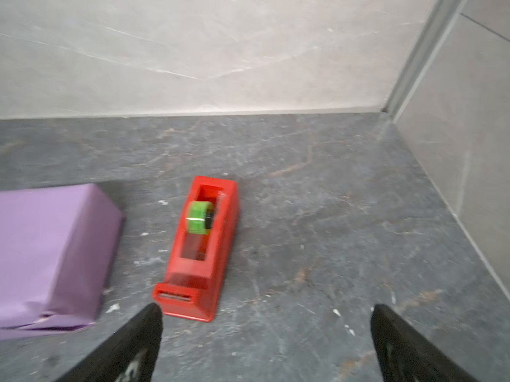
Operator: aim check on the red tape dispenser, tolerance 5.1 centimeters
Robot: No.
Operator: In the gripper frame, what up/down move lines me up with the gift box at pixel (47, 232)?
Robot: 5 centimeters down.
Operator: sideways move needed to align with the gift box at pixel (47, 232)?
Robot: 23 centimeters to the left.
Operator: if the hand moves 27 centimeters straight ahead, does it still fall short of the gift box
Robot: No.
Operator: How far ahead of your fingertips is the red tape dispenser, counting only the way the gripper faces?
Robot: 8 centimeters.
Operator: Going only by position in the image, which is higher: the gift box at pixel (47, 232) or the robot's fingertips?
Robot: The gift box at pixel (47, 232).
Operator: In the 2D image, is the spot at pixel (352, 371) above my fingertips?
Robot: No.
